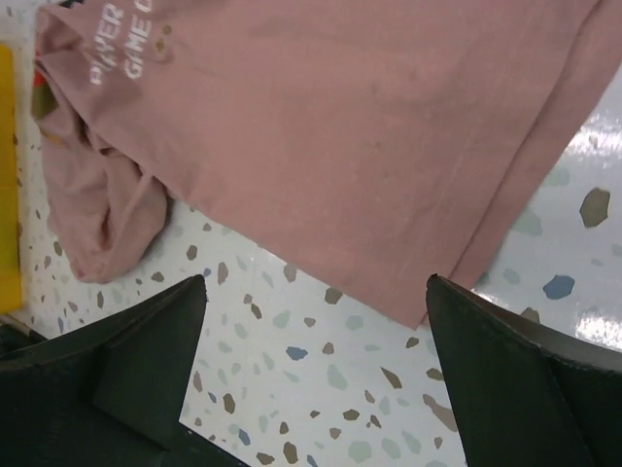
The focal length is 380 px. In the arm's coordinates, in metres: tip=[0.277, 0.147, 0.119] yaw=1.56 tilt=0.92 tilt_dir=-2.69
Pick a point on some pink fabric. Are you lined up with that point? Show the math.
Pink fabric: at (372, 138)
Going straight down, the gripper lands at: (406, 254)
Gap right in the image ≈ -0.023 m
Gap up in the image ≈ 0.075 m
Image right, in the arm's axes = (cos(yaw), sin(yaw)) = (cos(1.56), sin(1.56)) = (0.011, 1.000)
Image up, in the arm's axes = (-sin(yaw), cos(yaw)) = (-1.000, 0.011)
Move = gap right * image right + gap up * image up = -0.023 * (0.011, 1.000) + 0.075 * (-1.000, 0.011) = (-0.075, -0.022) m
Goal = tip + move = (0.277, 0.147) + (-0.075, -0.022) = (0.202, 0.125) m
Length of the move = sqrt((-0.075)^2 + (-0.022)^2) = 0.078 m
Lined up (within 0.02 m)? 0.078 >= 0.02, so no
